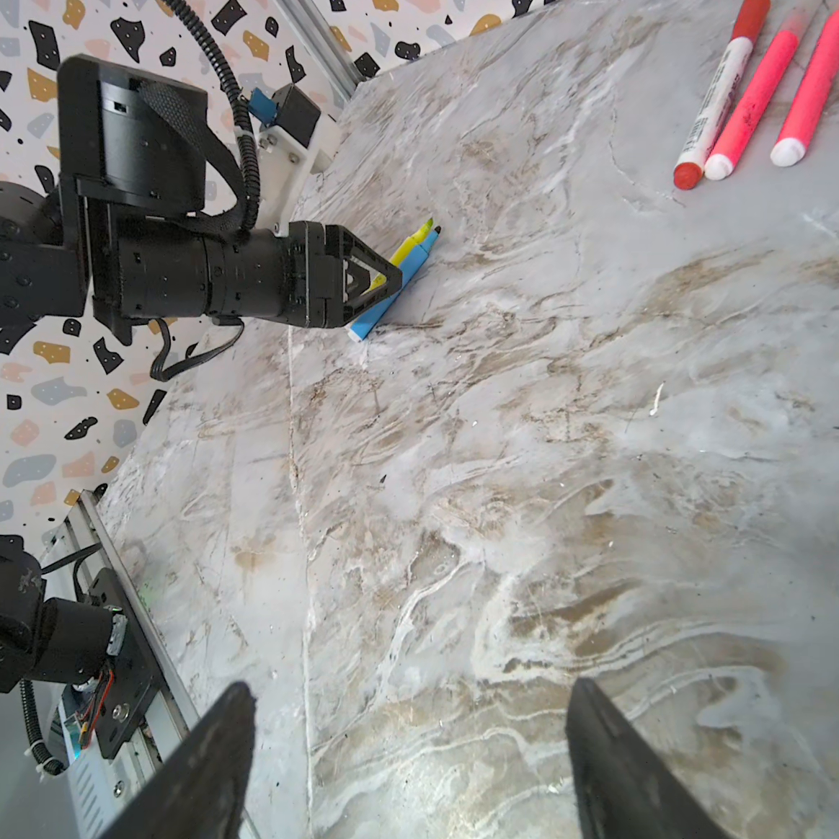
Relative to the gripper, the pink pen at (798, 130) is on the right.
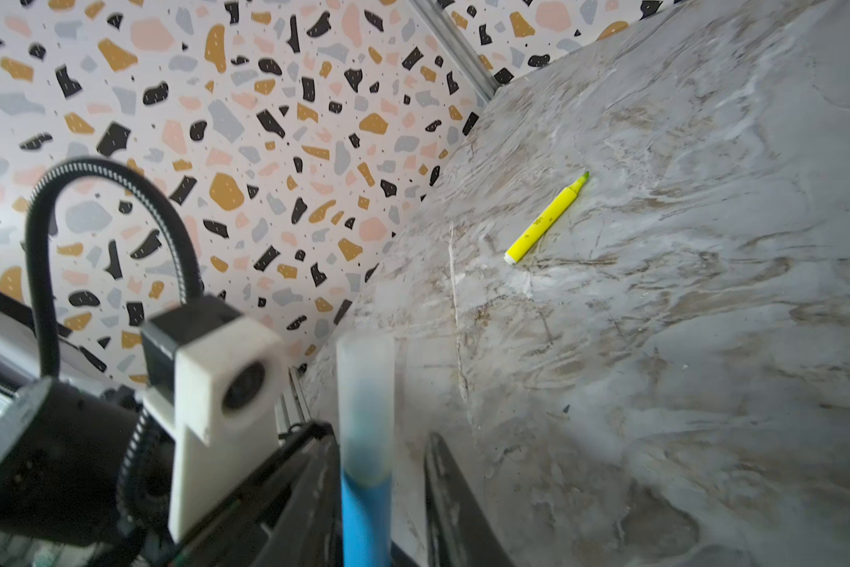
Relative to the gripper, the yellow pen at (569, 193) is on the right.
